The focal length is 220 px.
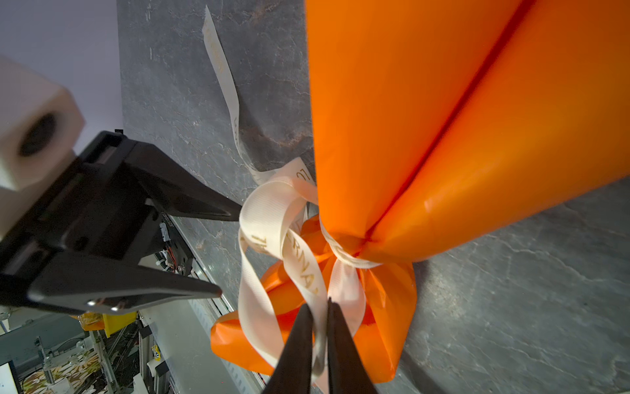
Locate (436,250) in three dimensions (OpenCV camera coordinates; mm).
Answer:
(46, 22, 86)

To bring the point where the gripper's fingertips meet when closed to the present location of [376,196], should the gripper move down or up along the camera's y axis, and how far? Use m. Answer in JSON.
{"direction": "up", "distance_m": 0.048}

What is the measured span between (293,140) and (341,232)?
0.397ft

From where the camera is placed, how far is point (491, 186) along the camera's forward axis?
2.42 inches

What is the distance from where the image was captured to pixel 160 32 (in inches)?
12.76

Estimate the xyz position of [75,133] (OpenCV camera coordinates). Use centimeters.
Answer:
(-12.2, -2.6, 11.0)

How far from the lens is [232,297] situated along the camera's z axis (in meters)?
0.329

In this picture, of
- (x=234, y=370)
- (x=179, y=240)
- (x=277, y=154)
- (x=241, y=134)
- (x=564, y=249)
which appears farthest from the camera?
(x=179, y=240)

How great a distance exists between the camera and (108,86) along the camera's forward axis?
490 millimetres

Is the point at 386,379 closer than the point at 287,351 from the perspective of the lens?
No

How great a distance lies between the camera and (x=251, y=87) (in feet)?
0.737

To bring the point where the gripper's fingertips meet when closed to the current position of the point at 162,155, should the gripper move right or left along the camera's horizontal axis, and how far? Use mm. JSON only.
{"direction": "left", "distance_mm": 106}

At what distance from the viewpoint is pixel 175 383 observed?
614 mm

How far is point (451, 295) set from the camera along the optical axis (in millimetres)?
143

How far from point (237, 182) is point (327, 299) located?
208 millimetres

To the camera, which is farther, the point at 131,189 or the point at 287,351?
the point at 131,189

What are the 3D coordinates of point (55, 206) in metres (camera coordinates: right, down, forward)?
(-0.142, 0.009, 0.119)

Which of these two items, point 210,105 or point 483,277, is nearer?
point 483,277

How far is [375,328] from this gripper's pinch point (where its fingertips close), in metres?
0.077

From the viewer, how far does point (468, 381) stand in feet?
0.478

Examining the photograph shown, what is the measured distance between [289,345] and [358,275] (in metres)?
0.063

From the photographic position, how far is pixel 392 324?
0.429ft

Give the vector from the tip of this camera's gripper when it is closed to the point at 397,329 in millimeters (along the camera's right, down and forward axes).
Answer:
(49, 29, 39)

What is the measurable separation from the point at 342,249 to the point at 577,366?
0.432ft

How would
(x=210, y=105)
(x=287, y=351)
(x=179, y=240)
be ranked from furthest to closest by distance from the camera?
(x=179, y=240) > (x=210, y=105) > (x=287, y=351)

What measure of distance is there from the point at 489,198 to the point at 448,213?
1.2 cm

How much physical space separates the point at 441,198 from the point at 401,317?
3.59 inches
